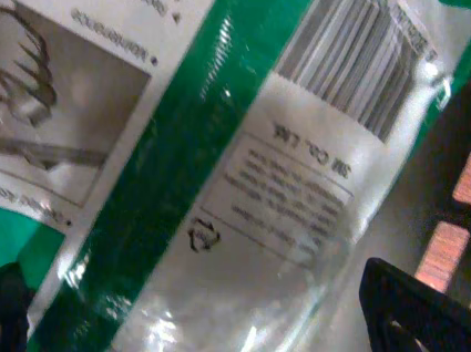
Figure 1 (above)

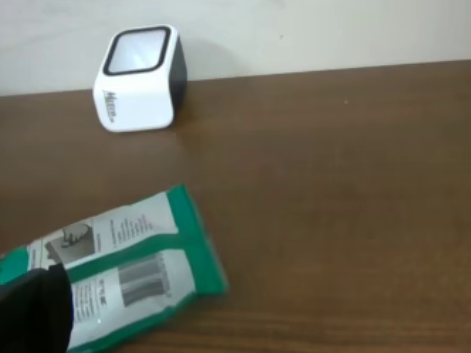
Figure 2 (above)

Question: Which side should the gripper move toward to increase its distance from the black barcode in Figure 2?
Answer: right

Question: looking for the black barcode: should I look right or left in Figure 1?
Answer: right

